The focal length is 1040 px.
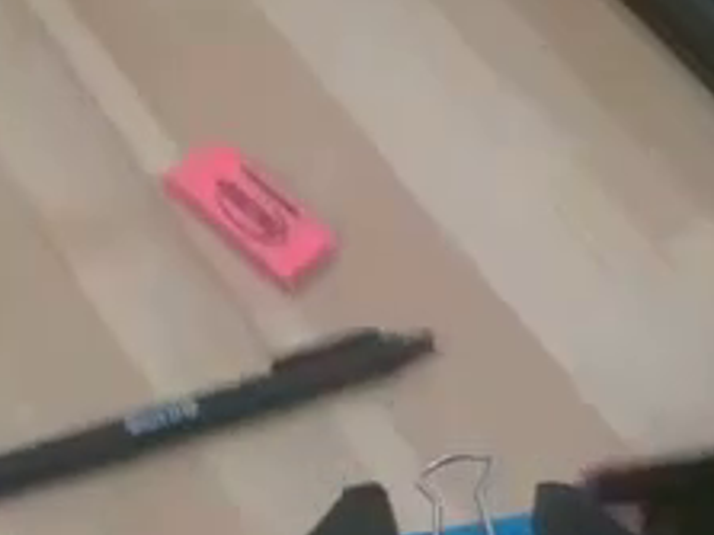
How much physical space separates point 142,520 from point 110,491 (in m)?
0.011

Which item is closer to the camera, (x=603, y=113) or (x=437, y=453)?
(x=437, y=453)

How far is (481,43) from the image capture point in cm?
32.8

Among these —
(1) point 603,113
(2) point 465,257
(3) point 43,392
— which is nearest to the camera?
(3) point 43,392

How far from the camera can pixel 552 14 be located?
0.336 m

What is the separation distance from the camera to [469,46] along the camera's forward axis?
327 millimetres

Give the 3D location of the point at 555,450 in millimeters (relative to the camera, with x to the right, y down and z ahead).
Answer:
(52, 48, 272)

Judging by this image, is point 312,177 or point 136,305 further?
point 312,177

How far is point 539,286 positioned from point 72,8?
162mm

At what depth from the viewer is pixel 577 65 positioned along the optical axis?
1.077 ft

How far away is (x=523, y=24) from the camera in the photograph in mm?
334

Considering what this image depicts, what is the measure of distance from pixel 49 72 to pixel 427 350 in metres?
0.138

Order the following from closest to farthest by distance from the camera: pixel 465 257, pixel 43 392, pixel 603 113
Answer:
pixel 43 392 < pixel 465 257 < pixel 603 113

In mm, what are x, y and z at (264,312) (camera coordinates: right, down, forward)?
(-25, 12, 281)

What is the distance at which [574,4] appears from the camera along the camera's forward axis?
339 mm

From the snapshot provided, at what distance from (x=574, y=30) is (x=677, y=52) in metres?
0.032

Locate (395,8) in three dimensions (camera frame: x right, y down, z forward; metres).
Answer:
(0.012, -0.080, 0.332)

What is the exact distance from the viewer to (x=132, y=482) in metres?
0.257

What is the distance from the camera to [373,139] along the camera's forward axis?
0.309 meters

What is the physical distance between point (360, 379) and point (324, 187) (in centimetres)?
6.1

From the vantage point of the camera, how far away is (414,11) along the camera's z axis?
33.2 cm

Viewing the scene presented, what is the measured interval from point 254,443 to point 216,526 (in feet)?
0.077

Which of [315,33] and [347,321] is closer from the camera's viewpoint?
[347,321]
